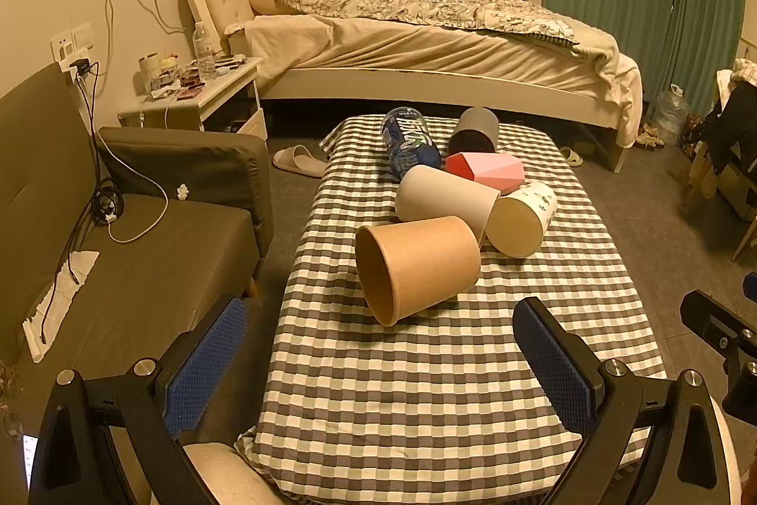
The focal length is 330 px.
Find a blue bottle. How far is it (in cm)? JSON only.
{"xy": [409, 145], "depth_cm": 39.8}
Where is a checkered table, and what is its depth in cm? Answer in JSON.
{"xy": [443, 383], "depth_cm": 23.6}
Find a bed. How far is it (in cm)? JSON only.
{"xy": [443, 54], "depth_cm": 119.1}
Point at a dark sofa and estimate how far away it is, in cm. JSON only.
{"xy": [142, 267], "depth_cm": 55.0}
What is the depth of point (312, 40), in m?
1.204
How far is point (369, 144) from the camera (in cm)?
51.5
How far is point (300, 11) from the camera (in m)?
1.301
